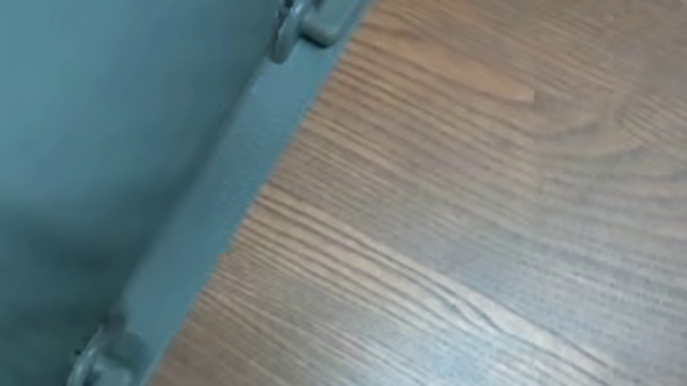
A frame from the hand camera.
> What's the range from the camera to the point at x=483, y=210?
Along the camera's viewing axis, the point at x=483, y=210 is 0.47 meters out.
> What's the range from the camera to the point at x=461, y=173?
Along the camera's viewing axis, the point at x=461, y=173 is 0.48 meters out.
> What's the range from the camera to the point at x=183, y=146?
Along the camera's viewing axis, the point at x=183, y=146 is 0.45 meters out.
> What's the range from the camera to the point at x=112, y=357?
Along the camera's viewing axis, the point at x=112, y=357 is 0.18 meters out.
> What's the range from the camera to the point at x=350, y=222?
Along the camera's viewing axis, the point at x=350, y=222 is 0.47 meters out.
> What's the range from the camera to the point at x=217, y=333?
Along the camera's viewing axis, the point at x=217, y=333 is 0.45 meters out.
